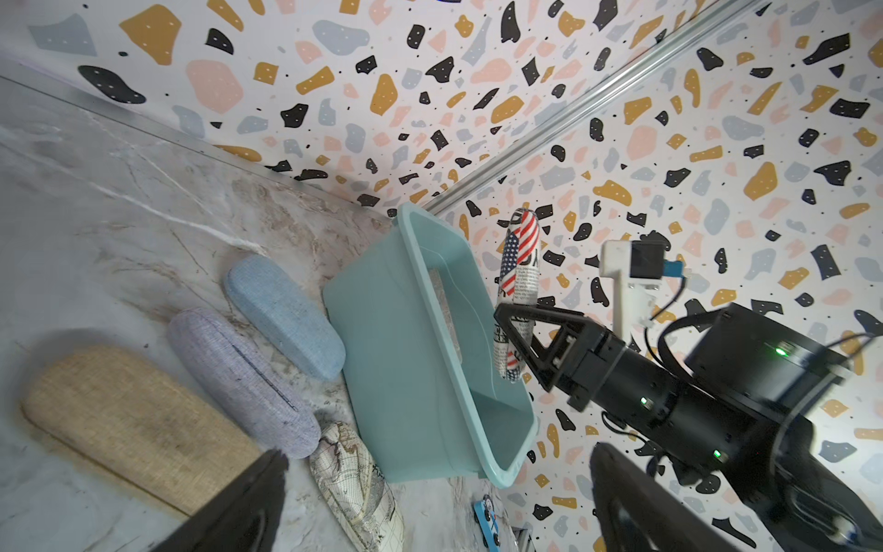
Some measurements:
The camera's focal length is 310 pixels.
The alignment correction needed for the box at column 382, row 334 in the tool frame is 6 cm to the left and 13 cm down.
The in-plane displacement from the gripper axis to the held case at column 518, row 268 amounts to 8 cm to the right and 3 cm down.
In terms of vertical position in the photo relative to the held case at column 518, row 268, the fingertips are further down.
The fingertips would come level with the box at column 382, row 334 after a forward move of 25 cm.
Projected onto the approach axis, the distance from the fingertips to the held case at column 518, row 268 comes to 21 cm.
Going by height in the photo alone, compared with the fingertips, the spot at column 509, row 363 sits higher.
